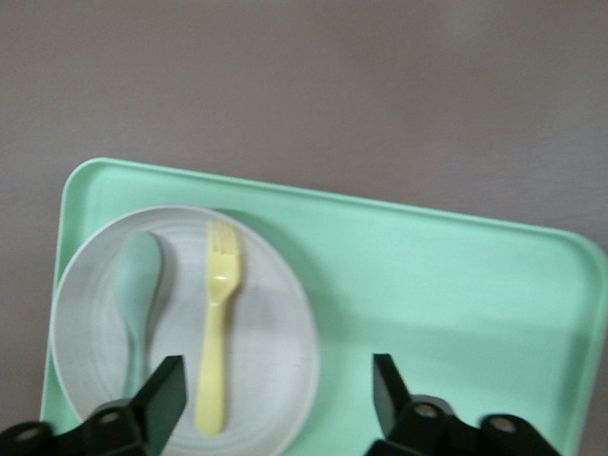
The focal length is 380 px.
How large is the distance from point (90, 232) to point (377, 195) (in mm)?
220

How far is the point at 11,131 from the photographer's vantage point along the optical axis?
0.301 meters

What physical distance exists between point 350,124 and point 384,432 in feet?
0.614

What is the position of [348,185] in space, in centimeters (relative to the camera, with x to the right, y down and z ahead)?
(3.0, -2.9, 25.7)

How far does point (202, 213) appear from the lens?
9.92 inches

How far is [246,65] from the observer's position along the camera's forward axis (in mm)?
264

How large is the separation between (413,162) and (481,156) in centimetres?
4.2

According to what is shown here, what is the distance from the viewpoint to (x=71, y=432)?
4.35 inches

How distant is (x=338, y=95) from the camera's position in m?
0.255

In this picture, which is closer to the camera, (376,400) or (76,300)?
(376,400)

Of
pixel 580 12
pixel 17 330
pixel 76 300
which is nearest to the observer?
pixel 580 12

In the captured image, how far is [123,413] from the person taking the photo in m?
0.110

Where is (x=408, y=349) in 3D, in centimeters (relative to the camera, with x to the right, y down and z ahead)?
(7.0, 8.2, 25.3)

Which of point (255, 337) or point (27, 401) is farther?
point (27, 401)

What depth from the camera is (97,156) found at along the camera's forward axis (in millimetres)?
289

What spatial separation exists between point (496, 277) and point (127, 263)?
0.817ft

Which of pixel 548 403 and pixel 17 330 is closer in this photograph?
pixel 548 403

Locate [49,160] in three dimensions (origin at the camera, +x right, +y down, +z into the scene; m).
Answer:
(-0.202, -0.053, 0.296)

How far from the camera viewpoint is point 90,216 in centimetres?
29.1

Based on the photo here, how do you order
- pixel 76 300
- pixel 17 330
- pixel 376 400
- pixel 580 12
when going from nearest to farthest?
pixel 376 400, pixel 580 12, pixel 76 300, pixel 17 330

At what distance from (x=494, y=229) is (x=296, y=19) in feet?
0.633

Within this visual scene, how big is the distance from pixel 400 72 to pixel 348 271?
0.449ft

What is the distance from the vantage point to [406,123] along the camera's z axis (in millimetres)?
248
